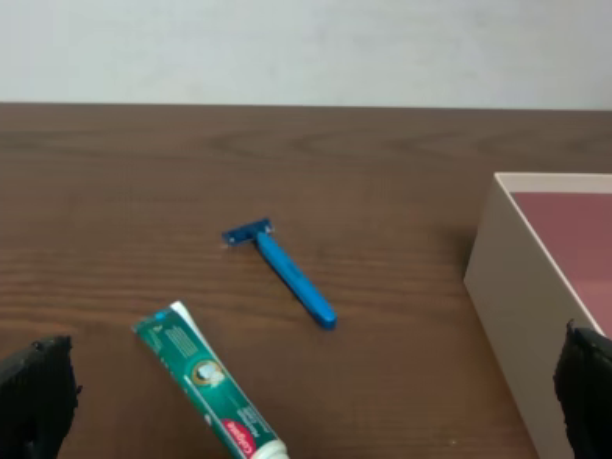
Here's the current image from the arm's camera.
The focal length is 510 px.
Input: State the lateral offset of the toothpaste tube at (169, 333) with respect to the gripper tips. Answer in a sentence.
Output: Laterally, the toothpaste tube at (169, 333) lies away from the gripper tips by 80 mm left.
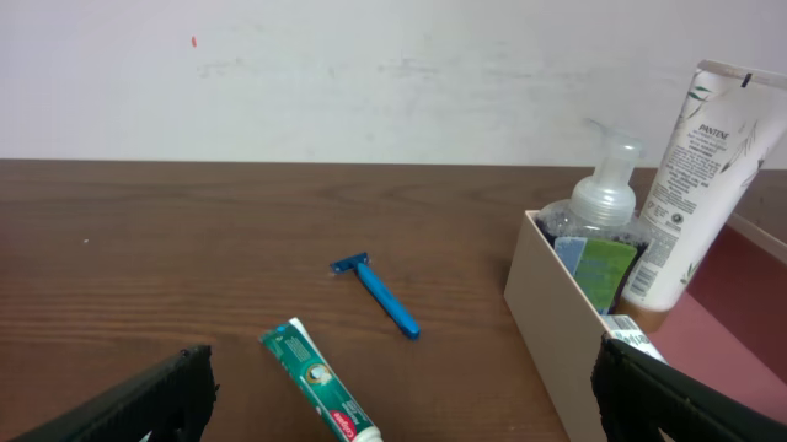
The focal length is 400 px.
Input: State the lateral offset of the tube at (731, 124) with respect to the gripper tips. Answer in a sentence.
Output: Laterally, the tube at (731, 124) lies away from the gripper tips by 217 mm right.
